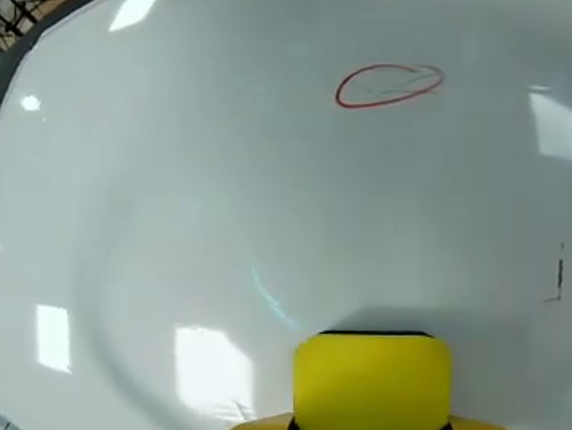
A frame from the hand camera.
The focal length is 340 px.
Prompt: So how much further back is the spot at x=452, y=36 than the spot at x=465, y=348, then? (Unit: centimetres) Digits only.
Response: 3.5

Prompt: I need to know which is nearer the camera, the spot at x=284, y=374 or the spot at x=311, y=52.
Response: spot at x=284, y=374

Prompt: The spot at x=319, y=15 is how far from the camera? (Unit: centimetres) Digits only.
Response: 16.0

Prompt: i need the depth for the spot at x=175, y=166
(Unit: centimetres) Digits only.
Response: 15.5

Prompt: Distance from camera to the spot at x=143, y=219: does it exceed 6 centimeters? Reply YES or NO.
Response: YES

Prompt: Report the point-to-point distance between the spot at x=284, y=374 and the spot at x=175, y=166. (Unit: centimetres) Digits only.
Response: 10.5

Prompt: If you stretched a string from the spot at x=143, y=219 straight to the spot at x=311, y=52, how long would it be? (Unit: centimetres) Digits only.
Response: 11.1

